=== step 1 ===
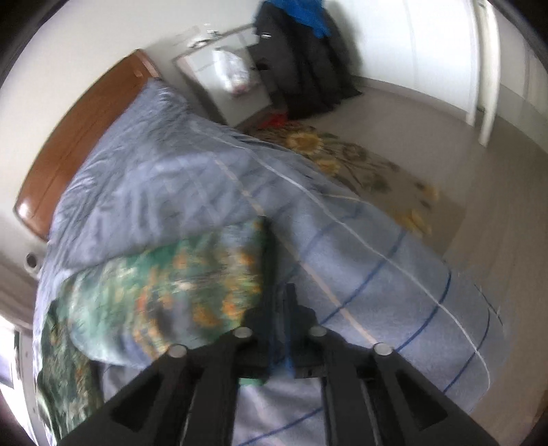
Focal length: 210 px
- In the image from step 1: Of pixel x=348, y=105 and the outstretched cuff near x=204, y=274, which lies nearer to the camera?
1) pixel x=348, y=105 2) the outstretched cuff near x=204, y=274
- 2
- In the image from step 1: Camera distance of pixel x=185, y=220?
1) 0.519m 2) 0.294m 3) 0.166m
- 2
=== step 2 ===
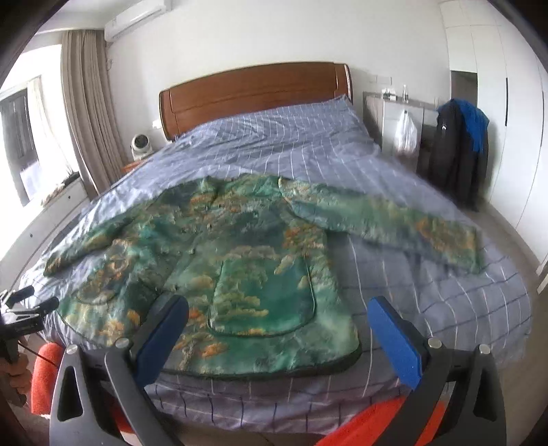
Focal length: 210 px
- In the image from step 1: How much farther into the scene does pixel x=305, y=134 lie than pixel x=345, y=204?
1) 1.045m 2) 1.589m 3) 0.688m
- 1
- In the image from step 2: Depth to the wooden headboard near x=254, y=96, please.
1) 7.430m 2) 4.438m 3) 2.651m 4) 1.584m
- 4
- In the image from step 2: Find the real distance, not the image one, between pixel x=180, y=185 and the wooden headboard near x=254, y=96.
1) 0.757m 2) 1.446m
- 2
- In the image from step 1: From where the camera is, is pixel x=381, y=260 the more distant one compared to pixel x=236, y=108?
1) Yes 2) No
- 2
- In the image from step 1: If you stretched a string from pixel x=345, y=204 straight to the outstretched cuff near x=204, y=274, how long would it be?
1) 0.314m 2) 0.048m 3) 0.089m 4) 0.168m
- 4
